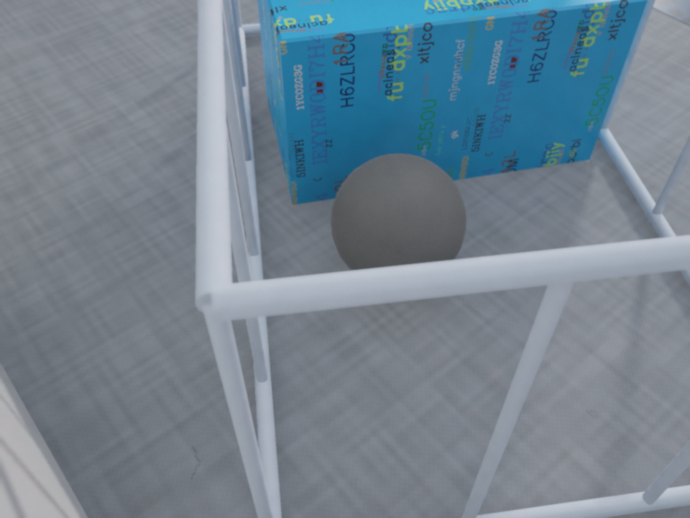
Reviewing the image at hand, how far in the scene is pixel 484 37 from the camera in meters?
0.210

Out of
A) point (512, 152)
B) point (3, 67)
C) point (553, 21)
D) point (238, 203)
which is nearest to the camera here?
point (238, 203)

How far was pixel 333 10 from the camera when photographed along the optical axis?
20.7cm

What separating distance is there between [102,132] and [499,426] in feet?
0.706

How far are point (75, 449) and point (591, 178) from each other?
0.203 m

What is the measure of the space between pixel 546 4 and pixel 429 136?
2.21 inches

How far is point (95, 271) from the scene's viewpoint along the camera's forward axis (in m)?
0.226

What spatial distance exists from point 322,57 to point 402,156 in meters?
0.039

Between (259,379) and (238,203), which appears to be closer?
(238,203)

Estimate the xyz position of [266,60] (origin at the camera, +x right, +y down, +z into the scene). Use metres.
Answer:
(-0.030, -0.077, 0.258)

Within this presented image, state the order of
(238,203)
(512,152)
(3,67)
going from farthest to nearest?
(3,67), (512,152), (238,203)

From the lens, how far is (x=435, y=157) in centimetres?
24.5

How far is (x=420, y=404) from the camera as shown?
19.4 cm

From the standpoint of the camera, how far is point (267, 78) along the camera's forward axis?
265 mm

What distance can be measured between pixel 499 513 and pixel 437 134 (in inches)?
5.03

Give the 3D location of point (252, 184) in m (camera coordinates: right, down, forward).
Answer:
(-0.034, -0.028, 0.247)

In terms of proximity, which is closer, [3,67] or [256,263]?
[256,263]

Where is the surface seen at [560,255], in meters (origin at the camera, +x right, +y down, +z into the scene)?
(0.029, 0.000, 0.089)

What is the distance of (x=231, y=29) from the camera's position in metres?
0.214

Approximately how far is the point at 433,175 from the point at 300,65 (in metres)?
0.053

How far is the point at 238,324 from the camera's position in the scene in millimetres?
212

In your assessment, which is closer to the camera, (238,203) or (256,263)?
(238,203)

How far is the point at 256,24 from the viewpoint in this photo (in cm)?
32.0
